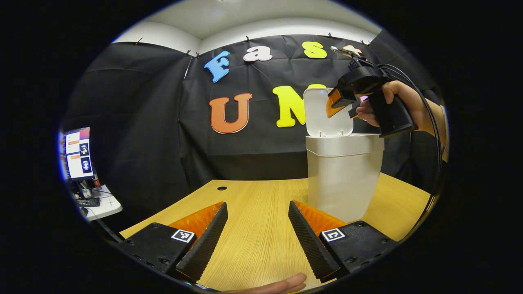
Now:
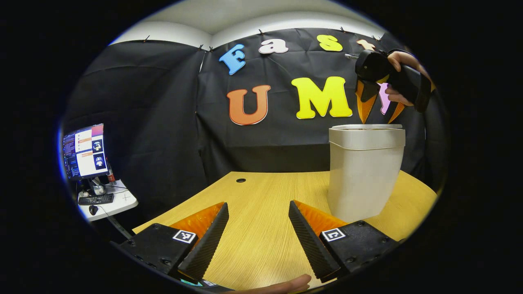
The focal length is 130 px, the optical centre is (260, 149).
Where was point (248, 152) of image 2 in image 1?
[229, 160]
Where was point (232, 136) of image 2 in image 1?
[213, 144]
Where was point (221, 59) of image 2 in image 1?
[206, 65]
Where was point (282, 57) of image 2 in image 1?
[265, 65]
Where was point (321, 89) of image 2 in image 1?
[301, 97]
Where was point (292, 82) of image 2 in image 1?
[274, 90]
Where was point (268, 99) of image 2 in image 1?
[249, 107]
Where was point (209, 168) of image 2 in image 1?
[191, 175]
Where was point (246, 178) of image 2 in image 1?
[227, 186]
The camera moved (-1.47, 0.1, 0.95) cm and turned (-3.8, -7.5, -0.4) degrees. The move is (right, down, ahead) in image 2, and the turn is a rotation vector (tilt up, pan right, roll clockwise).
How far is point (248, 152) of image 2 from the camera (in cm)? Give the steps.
In image 1: (229, 160)
Lens distortion: small
Without the rotation = (229, 160) rotated by (3.8, 7.5, 0.4) degrees = (247, 151)
Shift in x = 247 - 248 = -1 px, too small to triangulate
Estimated depth ≈ 79.9 cm
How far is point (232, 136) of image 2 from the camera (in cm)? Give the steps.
In image 1: (213, 144)
Lens distortion: small
Without the rotation = (213, 144) rotated by (3.8, 7.5, 0.4) degrees = (231, 135)
Shift in x = 231 - 232 = -1 px, too small to triangulate
Estimated depth ≈ 81.3 cm
